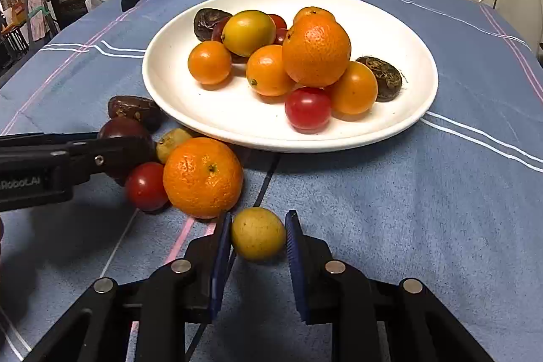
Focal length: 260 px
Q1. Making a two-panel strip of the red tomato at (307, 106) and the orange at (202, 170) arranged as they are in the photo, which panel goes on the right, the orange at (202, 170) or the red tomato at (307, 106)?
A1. The red tomato

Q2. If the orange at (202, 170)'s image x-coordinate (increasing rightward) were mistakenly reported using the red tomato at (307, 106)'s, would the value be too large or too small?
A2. Too large

